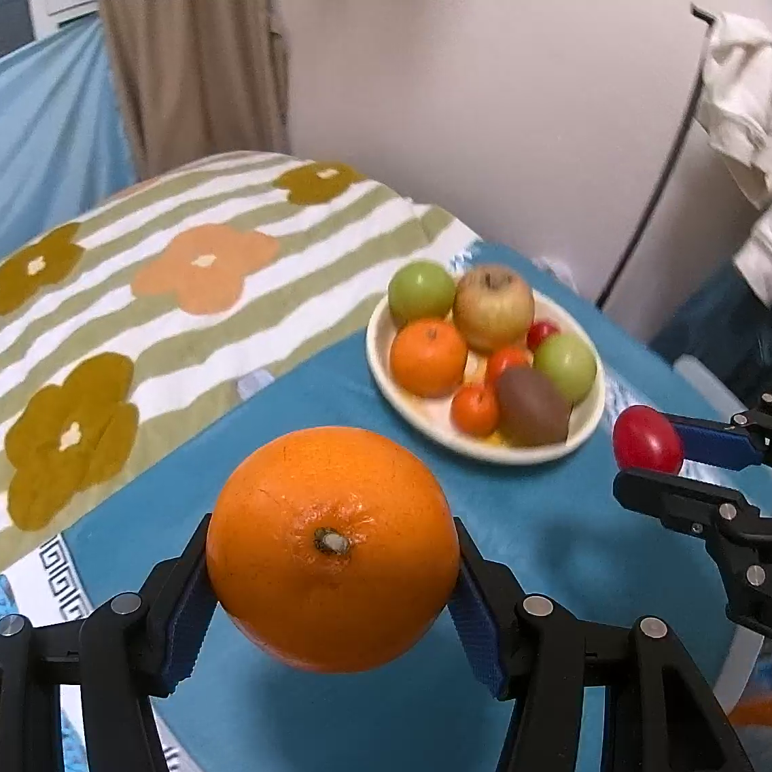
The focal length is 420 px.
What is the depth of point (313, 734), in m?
0.187
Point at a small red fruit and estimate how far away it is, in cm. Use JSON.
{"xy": [474, 409], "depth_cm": 27.7}
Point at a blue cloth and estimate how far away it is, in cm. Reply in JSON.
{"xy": [24, 145], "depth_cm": 79.8}
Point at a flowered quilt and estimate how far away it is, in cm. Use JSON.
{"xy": [89, 354], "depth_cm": 59.5}
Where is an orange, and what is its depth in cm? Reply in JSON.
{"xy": [334, 553], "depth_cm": 7.4}
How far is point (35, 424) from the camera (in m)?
0.530
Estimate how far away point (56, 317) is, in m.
0.658
